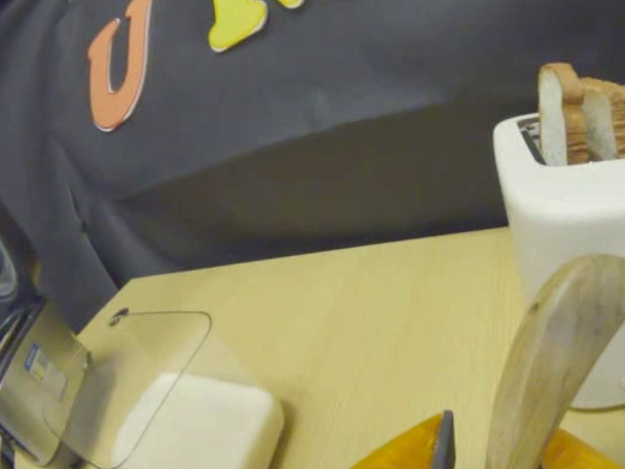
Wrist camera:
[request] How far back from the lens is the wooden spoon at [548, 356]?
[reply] About 77 mm from the camera.
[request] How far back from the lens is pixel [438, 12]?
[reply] About 345 mm from the camera.
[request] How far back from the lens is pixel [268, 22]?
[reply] About 458 mm from the camera.
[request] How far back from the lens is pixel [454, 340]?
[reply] About 304 mm from the camera.
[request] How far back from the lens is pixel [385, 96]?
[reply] About 427 mm from the camera.
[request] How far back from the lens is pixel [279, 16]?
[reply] About 445 mm from the camera.
